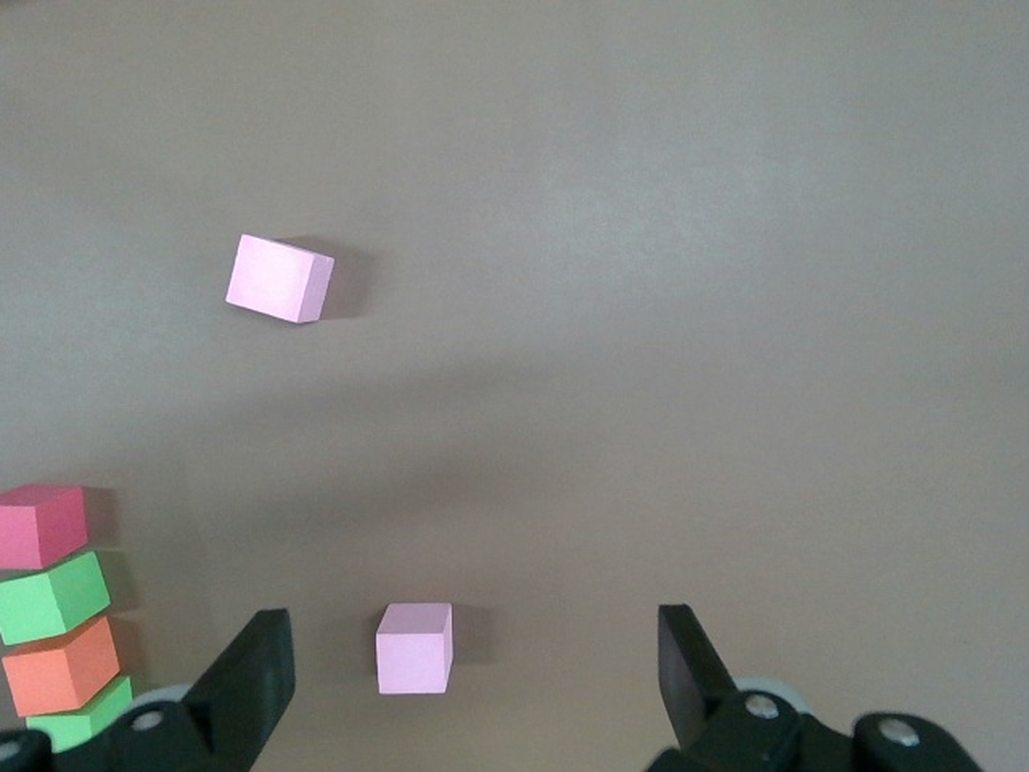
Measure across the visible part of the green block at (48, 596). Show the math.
True size: about 5.9 cm
Opposite edges: (40, 571), (61, 632)
Apparent size = sqrt((61 - 40)^2 + (632 - 571)^2) = 65 px
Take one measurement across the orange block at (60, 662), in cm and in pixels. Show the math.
True size: about 7.0 cm
Opposite edges: (51, 637), (78, 708)
Apparent size = sqrt((78 - 51)^2 + (708 - 637)^2) = 76 px
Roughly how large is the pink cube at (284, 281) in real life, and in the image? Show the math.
True size: about 7.7 cm
Opposite edges: (234, 268), (326, 292)
Apparent size = sqrt((326 - 234)^2 + (292 - 268)^2) = 95 px
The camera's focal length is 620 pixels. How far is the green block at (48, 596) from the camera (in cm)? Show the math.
Distance = focal length * true size / apparent size = 620 * 5.9 / 65 = 56.3 cm
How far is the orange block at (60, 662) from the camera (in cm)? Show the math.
Distance = focal length * true size / apparent size = 620 * 7.0 / 76 = 57.1 cm
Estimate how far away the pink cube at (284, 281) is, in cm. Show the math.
Distance = focal length * true size / apparent size = 620 * 7.7 / 95 = 50.3 cm
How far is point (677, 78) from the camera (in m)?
0.545
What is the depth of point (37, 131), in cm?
56.1
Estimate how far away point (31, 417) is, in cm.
60.1
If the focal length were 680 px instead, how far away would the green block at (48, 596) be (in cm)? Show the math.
Distance = focal length * true size / apparent size = 680 * 5.9 / 65 = 61.7 cm
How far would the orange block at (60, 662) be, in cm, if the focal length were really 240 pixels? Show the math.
Distance = focal length * true size / apparent size = 240 * 7.0 / 76 = 22.1 cm
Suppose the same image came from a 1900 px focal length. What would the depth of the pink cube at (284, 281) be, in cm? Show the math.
Distance = focal length * true size / apparent size = 1900 * 7.7 / 95 = 154.0 cm
